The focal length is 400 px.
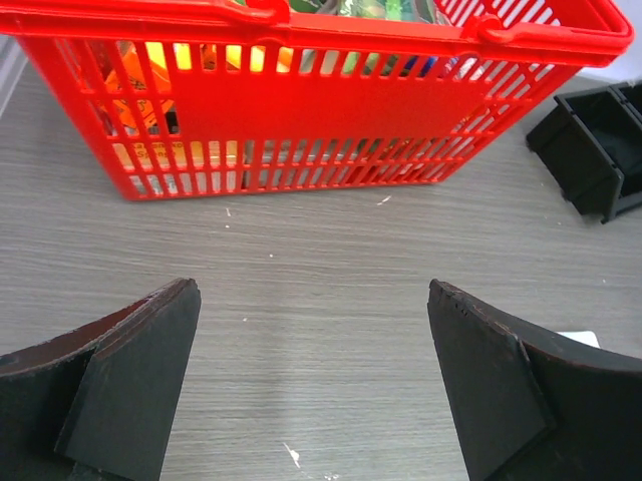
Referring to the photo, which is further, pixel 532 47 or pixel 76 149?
pixel 76 149

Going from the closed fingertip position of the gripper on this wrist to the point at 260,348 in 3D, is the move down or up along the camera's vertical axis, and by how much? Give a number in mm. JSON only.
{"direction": "down", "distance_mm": 80}

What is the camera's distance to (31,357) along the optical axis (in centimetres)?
7.8

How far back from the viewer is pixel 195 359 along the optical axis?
34.7cm

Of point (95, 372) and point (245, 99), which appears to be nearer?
point (95, 372)

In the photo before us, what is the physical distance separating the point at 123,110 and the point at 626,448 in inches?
12.69

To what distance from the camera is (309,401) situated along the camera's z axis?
35.4cm

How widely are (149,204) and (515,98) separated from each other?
364 mm

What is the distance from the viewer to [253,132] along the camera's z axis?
0.322 meters

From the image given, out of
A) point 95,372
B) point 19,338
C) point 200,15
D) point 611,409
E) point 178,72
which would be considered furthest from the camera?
point 19,338

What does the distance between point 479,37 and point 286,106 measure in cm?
14.1

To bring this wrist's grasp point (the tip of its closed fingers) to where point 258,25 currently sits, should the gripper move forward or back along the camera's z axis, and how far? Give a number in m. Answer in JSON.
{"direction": "forward", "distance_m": 0.064}

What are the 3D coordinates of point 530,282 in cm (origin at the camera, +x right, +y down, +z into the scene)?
(25.2, 4.8, 47.4)

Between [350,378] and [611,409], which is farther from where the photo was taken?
[350,378]

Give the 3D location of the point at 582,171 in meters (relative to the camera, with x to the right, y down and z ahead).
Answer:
(0.351, -0.096, 0.526)

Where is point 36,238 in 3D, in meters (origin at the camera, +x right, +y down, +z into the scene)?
(-0.264, -0.003, 0.360)

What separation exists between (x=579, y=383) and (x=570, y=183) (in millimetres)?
581

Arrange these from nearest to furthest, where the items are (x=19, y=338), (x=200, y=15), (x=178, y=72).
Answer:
1. (x=200, y=15)
2. (x=178, y=72)
3. (x=19, y=338)

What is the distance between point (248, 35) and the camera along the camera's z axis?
219mm

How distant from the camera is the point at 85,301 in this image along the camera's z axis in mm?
346

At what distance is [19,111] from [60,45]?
26.4 centimetres

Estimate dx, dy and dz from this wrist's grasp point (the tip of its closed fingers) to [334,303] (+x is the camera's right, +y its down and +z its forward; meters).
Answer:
(0.016, 0.043, 0.253)

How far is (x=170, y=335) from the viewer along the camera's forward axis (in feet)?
0.394

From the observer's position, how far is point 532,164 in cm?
57.0

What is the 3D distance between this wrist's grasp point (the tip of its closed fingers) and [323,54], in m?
0.175

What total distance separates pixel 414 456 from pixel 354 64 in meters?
0.336

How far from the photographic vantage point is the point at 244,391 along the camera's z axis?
13.59 inches
